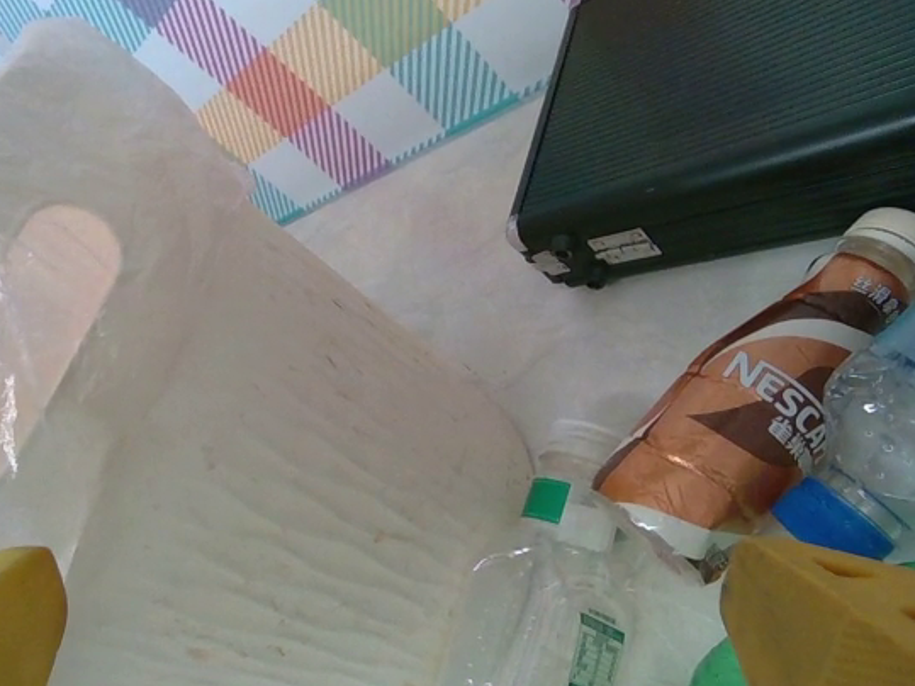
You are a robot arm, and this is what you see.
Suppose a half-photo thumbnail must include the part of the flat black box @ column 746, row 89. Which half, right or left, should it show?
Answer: Right
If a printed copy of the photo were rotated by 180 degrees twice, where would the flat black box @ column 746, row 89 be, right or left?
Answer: Right
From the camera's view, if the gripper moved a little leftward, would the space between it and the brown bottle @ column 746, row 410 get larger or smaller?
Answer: Larger
